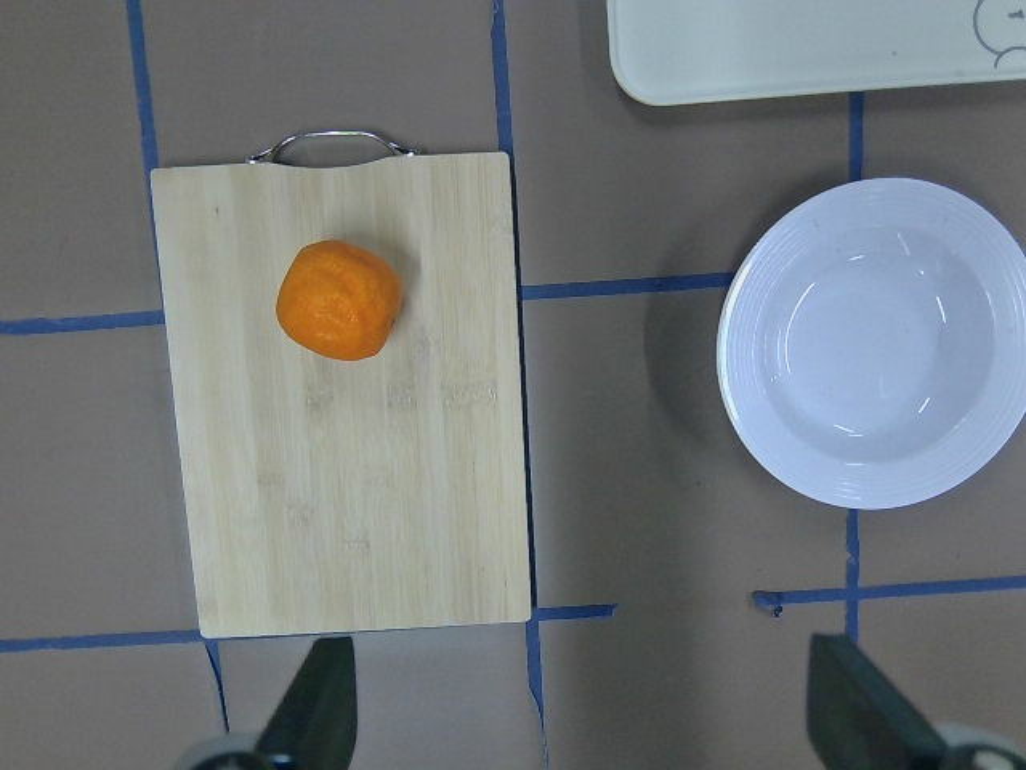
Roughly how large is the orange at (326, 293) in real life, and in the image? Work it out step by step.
Actual size ≈ 6.9 cm
Edge pixels: (288, 274), (392, 327)
Size in pixels = √((392 - 288)² + (327 - 274)²) = 117 px
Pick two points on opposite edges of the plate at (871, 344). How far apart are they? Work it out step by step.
Actual size ≈ 22.0 cm
Edge pixels: (871, 180), (871, 507)
Size in pixels = 507 - 180 = 327 px
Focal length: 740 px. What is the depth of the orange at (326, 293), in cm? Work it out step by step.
Distance from the camera = focal length × actual size / size in pixels = 740 × 6.9 / 117 = 43.6 cm
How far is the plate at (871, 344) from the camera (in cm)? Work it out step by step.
Distance from the camera = focal length × actual size / size in pixels = 740 × 22.0 / 327 = 49.8 cm
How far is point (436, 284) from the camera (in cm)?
51.1
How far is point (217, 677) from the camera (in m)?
0.557
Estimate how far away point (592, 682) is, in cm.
56.3
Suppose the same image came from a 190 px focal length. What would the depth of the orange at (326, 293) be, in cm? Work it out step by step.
Distance from the camera = focal length × actual size / size in pixels = 190 × 6.9 / 117 = 11.2 cm
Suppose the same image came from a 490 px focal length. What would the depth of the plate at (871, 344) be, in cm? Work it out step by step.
Distance from the camera = focal length × actual size / size in pixels = 490 × 22.0 / 327 = 33.0 cm
